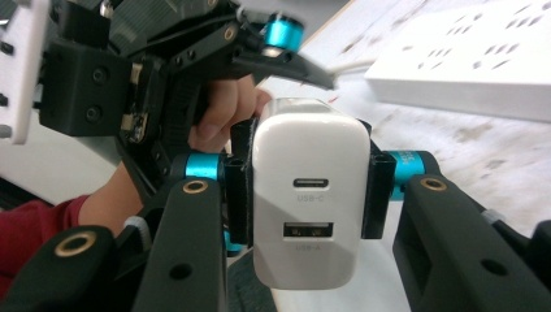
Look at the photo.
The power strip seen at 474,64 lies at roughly 18.5 centimeters from the camera.
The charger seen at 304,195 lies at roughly 8.4 centimeters from the camera.
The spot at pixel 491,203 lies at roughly 15.2 centimeters from the camera.
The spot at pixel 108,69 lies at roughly 14.3 centimeters from the camera.
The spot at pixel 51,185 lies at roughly 184.7 centimeters from the camera.
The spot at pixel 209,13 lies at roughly 13.8 centimeters from the camera.
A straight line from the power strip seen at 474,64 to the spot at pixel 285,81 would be 31.1 centimeters long.
